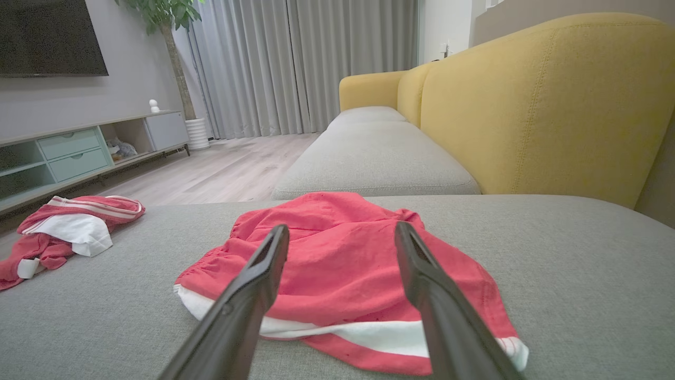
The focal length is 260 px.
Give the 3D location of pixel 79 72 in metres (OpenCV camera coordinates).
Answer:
(-2.100, -1.133, 2.001)

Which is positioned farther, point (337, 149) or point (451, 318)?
point (337, 149)

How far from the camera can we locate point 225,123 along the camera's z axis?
12.570 ft

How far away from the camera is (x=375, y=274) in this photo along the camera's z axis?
23.8cm

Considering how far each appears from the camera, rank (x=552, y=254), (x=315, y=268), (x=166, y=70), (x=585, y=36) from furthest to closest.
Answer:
(x=166, y=70) > (x=585, y=36) > (x=552, y=254) > (x=315, y=268)

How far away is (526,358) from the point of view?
0.563 feet

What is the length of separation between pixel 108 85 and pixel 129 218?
9.381 ft

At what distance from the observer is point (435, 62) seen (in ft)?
4.653

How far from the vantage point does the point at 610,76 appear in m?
0.452

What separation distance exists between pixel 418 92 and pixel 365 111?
0.745m

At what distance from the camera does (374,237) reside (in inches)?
10.43

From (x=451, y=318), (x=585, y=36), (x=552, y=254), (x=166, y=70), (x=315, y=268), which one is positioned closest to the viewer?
(x=451, y=318)

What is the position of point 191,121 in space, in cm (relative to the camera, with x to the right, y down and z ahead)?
(-173.8, -106.6, 306.3)

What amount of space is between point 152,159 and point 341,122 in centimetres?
243.6

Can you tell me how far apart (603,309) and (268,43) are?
13.204 ft

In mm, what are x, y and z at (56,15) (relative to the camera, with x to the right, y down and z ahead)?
(-2124, -1479, 1792)

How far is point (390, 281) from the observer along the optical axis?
0.232 meters

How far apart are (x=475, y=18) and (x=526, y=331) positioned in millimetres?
1880

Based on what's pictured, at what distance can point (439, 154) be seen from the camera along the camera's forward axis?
2.691 ft

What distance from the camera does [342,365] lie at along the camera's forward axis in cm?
19.8

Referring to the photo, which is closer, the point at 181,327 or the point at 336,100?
the point at 181,327

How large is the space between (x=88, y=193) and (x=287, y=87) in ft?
8.364

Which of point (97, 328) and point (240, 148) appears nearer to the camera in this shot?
point (97, 328)
